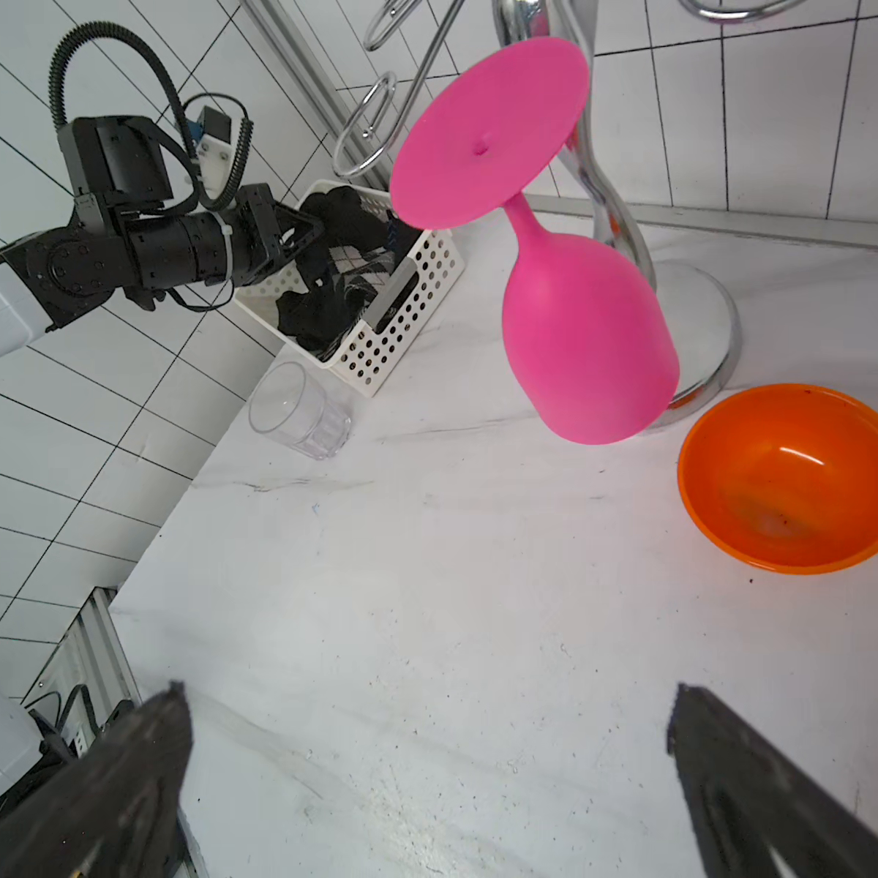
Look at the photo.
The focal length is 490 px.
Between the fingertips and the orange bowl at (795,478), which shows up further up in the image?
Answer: the orange bowl at (795,478)
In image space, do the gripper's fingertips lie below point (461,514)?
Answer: yes
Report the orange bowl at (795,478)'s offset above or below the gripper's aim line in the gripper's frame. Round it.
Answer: down 8 cm
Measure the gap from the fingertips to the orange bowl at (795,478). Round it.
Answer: 33 cm
